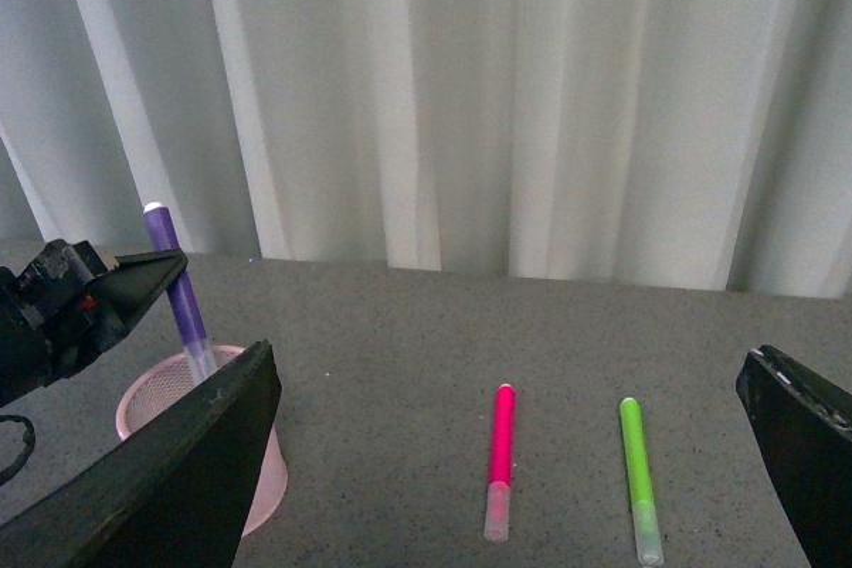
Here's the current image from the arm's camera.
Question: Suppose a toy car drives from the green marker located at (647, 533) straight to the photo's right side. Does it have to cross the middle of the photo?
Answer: No

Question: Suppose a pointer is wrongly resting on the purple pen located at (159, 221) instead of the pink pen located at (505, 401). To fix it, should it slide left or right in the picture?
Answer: Right

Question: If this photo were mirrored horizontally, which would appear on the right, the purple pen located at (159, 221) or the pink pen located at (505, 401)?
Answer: The purple pen

